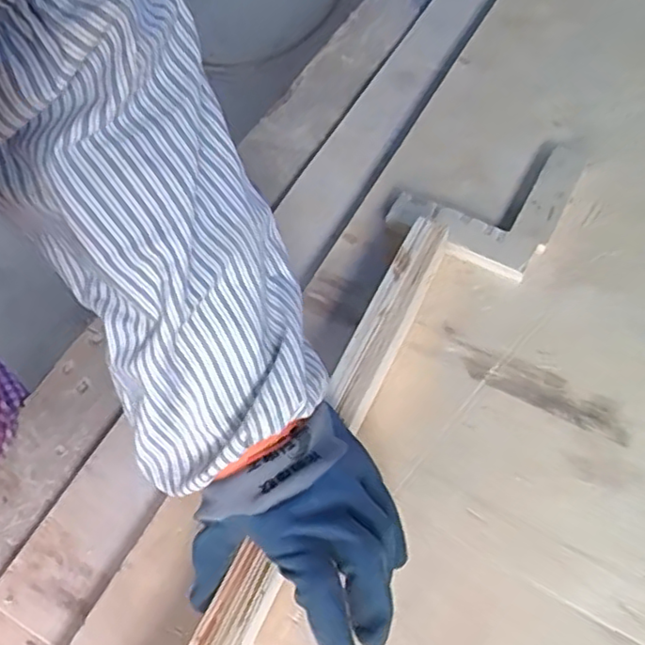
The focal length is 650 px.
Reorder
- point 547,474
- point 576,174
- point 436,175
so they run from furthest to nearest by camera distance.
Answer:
point 436,175 > point 576,174 > point 547,474

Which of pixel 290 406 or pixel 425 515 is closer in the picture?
pixel 290 406

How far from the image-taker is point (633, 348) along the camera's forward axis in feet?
1.60

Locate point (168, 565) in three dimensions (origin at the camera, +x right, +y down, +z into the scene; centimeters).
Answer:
(-9.8, 15.5, 41.3)

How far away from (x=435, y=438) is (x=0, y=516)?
0.31m

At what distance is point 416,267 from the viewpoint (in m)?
0.46

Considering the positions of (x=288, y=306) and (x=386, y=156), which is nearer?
(x=288, y=306)

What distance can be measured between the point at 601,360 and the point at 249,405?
27.8 centimetres

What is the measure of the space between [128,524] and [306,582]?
17.1 cm

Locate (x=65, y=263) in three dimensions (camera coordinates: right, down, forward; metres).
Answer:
(-0.132, -0.030, 0.333)

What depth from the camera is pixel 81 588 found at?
0.43 meters

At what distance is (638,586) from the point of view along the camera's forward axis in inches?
15.91

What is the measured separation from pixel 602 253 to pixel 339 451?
0.973 ft

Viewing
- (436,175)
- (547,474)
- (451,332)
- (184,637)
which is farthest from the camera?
(436,175)

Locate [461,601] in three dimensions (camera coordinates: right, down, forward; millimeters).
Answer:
(86, 173, 403)

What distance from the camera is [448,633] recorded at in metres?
0.39

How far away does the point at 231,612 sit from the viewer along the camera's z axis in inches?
13.97

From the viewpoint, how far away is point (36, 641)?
41.4 cm

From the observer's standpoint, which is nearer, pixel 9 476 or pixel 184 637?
pixel 184 637

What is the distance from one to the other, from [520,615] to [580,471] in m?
0.10

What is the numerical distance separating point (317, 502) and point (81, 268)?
0.17 m

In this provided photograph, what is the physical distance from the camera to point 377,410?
17.83 inches

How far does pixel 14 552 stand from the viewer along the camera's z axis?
1.474 feet
